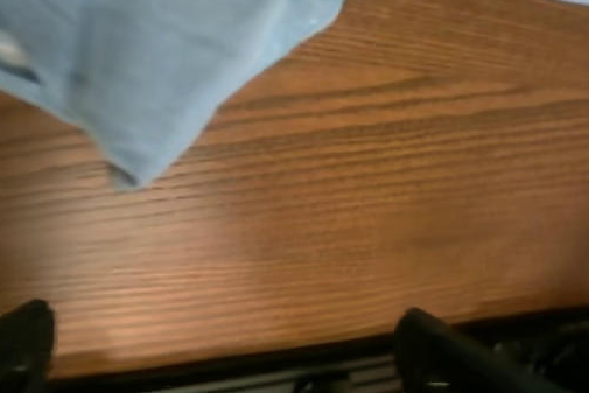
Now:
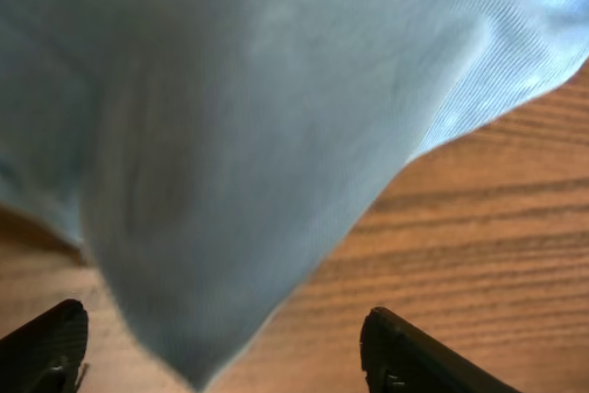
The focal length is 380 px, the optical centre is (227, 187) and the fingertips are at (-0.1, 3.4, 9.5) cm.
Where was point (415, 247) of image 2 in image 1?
[278, 134]
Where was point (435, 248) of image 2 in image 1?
[292, 135]
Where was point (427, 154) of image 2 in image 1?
[273, 71]
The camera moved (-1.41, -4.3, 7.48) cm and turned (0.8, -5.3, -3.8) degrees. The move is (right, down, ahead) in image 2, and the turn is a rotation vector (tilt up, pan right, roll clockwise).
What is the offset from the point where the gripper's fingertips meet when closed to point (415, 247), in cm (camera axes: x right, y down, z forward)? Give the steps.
Match in image 1: (278, 134)
Lens distortion: small
With the camera's turn undone = (278, 134) rotated by (-0.8, 5.3, 3.8) degrees = (317, 143)
Parallax in y = 143 − 247 = -104 px
Pixels from centre = 143 − 187 = -44 px
Depth = (focal length × move down − pixels from centre × move ahead) ÷ parallax = (380 × (-4.3) − (-44) × 7.48) ÷ (-104) = (-1634 − (-329.12)) ÷ (-104) = -1304.88 ÷ (-104) = 12.5 cm
Right of the camera = (x − centre x) × depth ÷ focal length = (415 − 227) × 12.5 ÷ 380 = 6.2 cm
Down from the camera = (y − centre y) × depth ÷ focal length = (247 − 187) × 12.5 ÷ 380 = 2.0 cm
From the fingertips = (right, down, depth) − fingertips = (6.2, 2.0, 12.5) − (-0.1, 3.4, 9.5) = (6.3, -1.4, 3.0) cm
Between the fingers? no
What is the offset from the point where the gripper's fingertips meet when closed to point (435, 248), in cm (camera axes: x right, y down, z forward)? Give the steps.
Match in image 1: (292, 135)
Lens distortion: small
With the camera's turn undone = (292, 135) rotated by (-0.8, 5.3, 3.8) degrees = (332, 145)
Parallax in x = 332 − 435 = -103 px
Pixels from centre = 332 − 227 = 105 px
Depth = (focal length × move right − pixels from centre × move ahead) ÷ parallax = (380 × (-1.41) − 105 × 7.48) ÷ (-103) = (-535.8 − 785.4) ÷ (-103) = -1321.2 ÷ (-103) = 12.8 cm
Right of the camera = (x − centre x) × depth ÷ focal length = (435 − 227) × 12.8 ÷ 380 = 7.0 cm
Down from the camera = (y − centre y) × depth ÷ focal length = (248 − 187) × 12.8 ÷ 380 = 2.1 cm
From the fingertips = (right, down, depth) − fingertips = (7.0, 2.1, 12.8) − (-0.1, 3.4, 9.5) = (7.1, -1.3, 3.3) cm
Between the fingers? no
